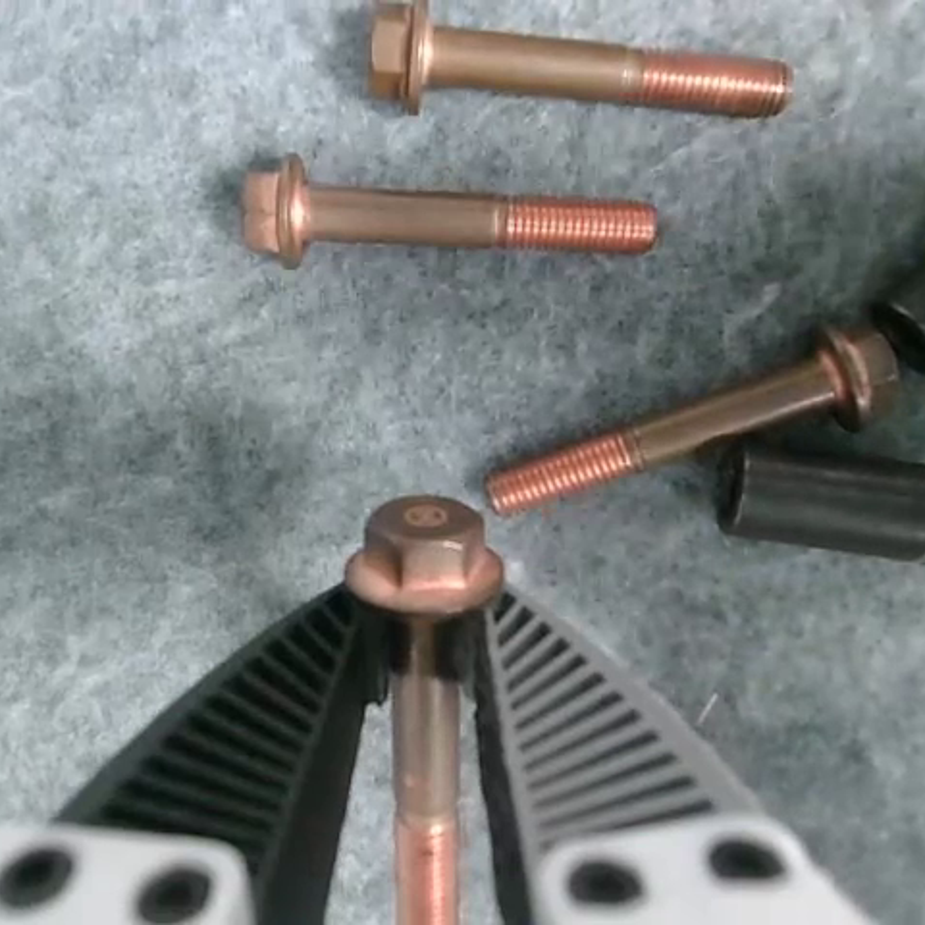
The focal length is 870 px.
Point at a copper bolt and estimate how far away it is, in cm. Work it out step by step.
Position in the image: (415, 56)
Edge pixels: (372, 56), (773, 61)
Apparent span = √((773 - 372)² + (61 - 56)²) = 401 px
Real span ≈ 7.2 cm
Depth = focal length × real span / apparent span = 870 × 7.2 / 401 = 15.6 cm
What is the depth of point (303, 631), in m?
0.11
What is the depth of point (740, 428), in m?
0.16
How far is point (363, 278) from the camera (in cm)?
16.8
